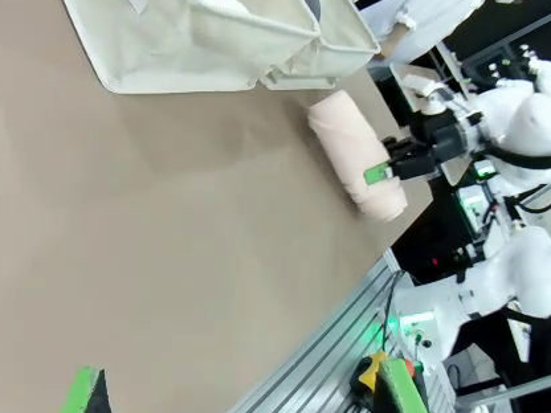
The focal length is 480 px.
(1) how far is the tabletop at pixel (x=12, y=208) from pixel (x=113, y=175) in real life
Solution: Somewhere around 11.0 centimetres.
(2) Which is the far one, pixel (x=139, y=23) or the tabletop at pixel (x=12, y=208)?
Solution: It would be pixel (x=139, y=23).
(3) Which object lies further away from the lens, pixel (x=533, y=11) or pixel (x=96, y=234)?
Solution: That's pixel (x=533, y=11).
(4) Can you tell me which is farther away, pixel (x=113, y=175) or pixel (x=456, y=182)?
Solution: Farther: pixel (x=456, y=182)
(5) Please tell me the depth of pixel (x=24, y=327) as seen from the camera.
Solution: 29.5 centimetres, roughly.
